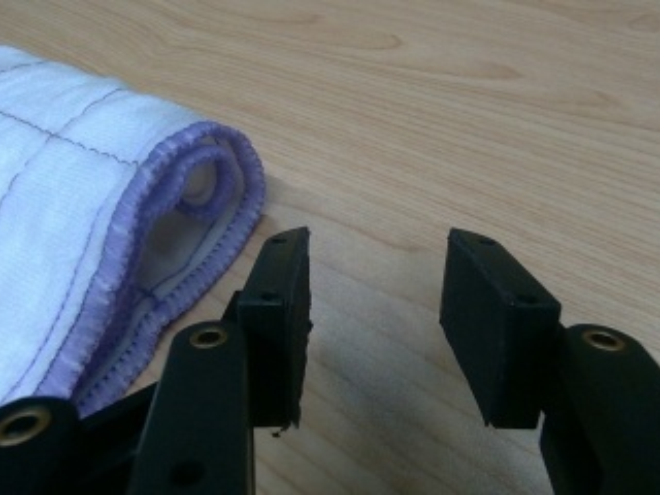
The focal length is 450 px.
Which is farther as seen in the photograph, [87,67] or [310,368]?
[87,67]

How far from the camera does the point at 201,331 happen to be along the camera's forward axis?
0.071 meters

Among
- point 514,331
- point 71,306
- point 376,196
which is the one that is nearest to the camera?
point 514,331

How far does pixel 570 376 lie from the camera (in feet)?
0.209

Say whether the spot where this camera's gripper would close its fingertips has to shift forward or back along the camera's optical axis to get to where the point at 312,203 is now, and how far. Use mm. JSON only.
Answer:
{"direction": "forward", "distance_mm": 32}

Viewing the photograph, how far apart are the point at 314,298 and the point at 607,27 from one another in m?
0.176

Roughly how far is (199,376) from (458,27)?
7.51 inches

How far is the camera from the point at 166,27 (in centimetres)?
20.6

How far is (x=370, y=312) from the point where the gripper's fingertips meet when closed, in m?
0.015

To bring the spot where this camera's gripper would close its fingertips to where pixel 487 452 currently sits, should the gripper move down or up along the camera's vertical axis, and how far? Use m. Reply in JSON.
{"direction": "down", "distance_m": 0.040}

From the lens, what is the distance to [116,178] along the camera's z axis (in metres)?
0.103

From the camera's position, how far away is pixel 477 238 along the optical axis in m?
0.093

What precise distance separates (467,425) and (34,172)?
123mm

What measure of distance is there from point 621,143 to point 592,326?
0.363 ft

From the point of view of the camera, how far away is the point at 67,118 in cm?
12.0

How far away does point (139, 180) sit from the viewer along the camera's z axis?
0.328 ft

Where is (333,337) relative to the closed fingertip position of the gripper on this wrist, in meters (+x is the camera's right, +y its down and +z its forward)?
(-0.009, 0.017, 0.006)

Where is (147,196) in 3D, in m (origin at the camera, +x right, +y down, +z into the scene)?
(-0.041, -0.011, 0.101)

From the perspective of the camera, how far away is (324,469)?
101 millimetres

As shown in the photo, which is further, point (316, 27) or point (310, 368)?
point (316, 27)

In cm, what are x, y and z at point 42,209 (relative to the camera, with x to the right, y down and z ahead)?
(-6.9, -0.9, 10.8)

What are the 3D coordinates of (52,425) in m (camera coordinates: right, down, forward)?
(-0.034, 0.022, 0.055)

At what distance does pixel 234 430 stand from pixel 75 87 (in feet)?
0.396

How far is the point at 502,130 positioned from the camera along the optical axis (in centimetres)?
15.8

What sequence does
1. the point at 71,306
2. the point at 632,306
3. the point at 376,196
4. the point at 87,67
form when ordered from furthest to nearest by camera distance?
the point at 87,67, the point at 376,196, the point at 632,306, the point at 71,306

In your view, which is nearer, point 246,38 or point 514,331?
point 514,331

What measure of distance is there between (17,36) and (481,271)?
23.9cm
